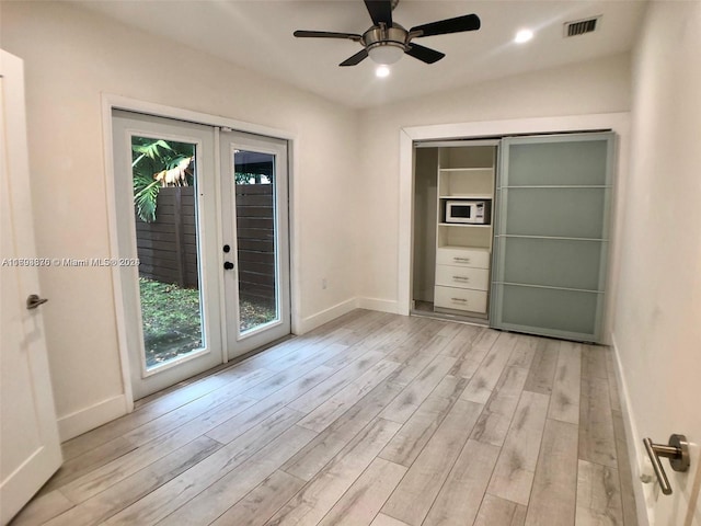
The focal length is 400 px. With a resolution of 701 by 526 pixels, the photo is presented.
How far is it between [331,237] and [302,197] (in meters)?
0.71

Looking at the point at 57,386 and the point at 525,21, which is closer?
the point at 57,386

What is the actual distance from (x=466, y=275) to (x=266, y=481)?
352 centimetres

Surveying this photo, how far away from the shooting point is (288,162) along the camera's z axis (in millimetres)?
4152

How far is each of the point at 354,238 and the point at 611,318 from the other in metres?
3.00

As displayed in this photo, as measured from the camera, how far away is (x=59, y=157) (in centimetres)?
234

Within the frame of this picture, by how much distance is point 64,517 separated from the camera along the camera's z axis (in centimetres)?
188

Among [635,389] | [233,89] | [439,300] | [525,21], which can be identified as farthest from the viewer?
[439,300]

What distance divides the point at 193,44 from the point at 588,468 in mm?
3840

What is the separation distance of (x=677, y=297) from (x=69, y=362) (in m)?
3.18

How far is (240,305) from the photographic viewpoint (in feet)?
12.4

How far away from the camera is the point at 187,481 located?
2123 millimetres

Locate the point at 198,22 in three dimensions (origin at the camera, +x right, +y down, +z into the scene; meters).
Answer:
(-1.02, -1.62, 2.68)

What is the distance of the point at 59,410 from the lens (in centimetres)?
243

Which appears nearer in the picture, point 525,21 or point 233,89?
point 525,21

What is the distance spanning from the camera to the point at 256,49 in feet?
10.4

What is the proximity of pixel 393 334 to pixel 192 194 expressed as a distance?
2.53 m

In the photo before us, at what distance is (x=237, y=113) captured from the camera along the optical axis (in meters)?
3.47

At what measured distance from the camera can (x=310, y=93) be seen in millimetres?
4316

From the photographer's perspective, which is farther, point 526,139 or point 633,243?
point 526,139

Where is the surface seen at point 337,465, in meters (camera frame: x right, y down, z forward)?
(-0.07, 1.15, 2.26)

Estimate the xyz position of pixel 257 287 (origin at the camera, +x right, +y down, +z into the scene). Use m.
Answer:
(-0.93, 0.25, 4.00)

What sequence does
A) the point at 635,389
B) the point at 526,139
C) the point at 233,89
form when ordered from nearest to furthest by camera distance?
the point at 635,389
the point at 233,89
the point at 526,139
